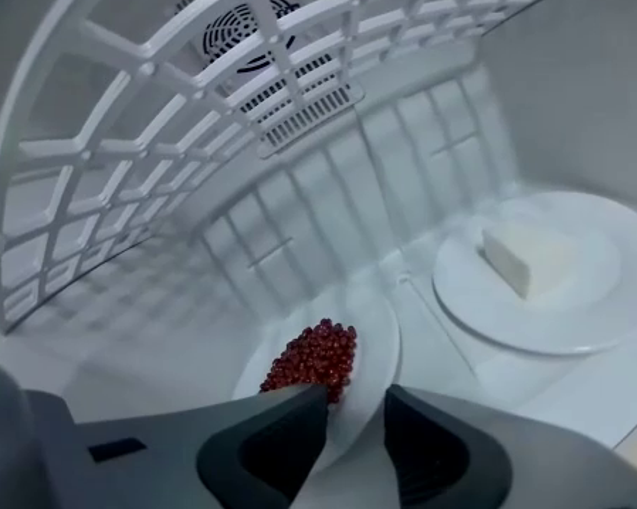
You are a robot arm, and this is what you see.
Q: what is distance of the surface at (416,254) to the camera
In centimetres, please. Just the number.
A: 19.3
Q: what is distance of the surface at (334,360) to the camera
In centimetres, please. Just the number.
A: 13.0
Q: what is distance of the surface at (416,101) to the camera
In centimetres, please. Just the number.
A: 16.2
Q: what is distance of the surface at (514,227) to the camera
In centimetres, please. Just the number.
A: 10.2
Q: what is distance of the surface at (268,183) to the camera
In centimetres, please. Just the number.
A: 19.5
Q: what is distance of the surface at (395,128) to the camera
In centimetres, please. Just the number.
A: 17.2
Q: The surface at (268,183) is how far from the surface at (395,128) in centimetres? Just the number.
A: 12.2
